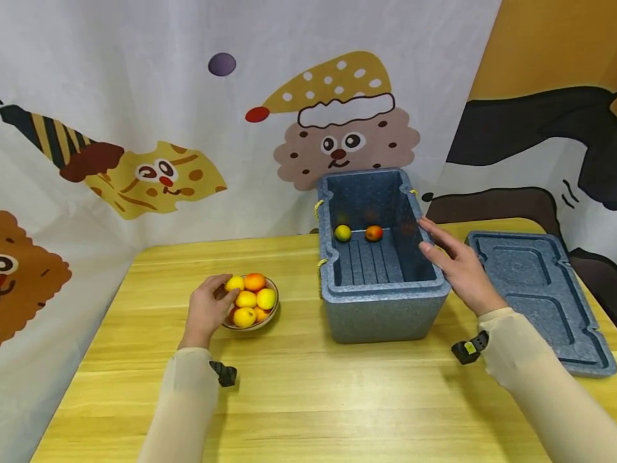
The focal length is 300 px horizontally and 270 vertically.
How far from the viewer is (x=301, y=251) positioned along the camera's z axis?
2.460 feet

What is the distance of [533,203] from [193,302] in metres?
0.795

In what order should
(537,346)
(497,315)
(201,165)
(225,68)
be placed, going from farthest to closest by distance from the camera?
(201,165)
(225,68)
(497,315)
(537,346)

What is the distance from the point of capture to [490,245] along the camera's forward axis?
65.5 cm

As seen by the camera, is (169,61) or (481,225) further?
(481,225)

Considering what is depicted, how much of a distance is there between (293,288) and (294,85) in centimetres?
44.2

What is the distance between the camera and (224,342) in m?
0.600

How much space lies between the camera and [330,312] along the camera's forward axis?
450 mm

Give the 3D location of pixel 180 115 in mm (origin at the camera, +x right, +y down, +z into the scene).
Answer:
(-202, -201, 480)

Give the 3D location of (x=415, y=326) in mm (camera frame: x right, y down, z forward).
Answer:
(181, 178, 503)

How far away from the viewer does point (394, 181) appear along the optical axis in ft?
1.991

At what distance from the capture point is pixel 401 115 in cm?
50.0

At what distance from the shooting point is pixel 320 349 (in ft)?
1.850

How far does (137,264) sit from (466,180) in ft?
2.640

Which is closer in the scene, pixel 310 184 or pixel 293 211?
pixel 310 184

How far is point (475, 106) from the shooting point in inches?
19.04

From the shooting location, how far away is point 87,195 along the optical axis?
59.0cm

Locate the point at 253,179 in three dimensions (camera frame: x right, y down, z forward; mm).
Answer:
(-108, -114, 600)

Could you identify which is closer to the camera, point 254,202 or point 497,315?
point 497,315

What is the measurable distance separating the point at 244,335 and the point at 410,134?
1.724 feet

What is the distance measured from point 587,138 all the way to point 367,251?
0.460 m

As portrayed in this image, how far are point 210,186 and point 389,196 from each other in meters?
0.378

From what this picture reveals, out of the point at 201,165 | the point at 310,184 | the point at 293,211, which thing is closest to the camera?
the point at 201,165
